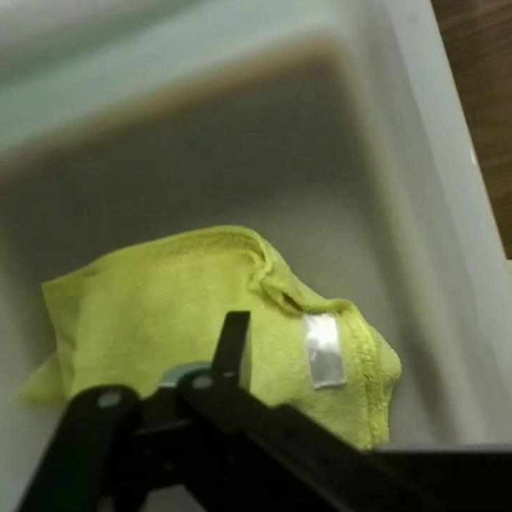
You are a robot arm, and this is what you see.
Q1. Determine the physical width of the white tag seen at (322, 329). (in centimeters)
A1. Around 1.7 cm.

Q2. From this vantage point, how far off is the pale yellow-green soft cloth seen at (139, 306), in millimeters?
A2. Around 255 mm.

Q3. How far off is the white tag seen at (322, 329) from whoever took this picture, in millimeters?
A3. Around 259 mm.

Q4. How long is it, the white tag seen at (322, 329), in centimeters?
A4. Around 3.5 cm.

